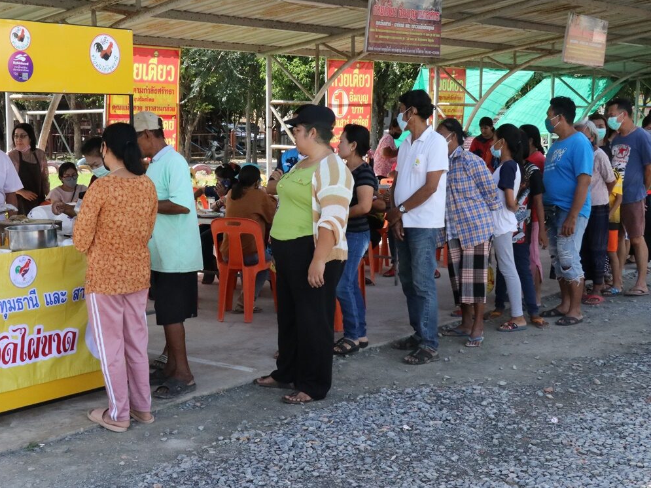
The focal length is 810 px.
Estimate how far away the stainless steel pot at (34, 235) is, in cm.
440.2
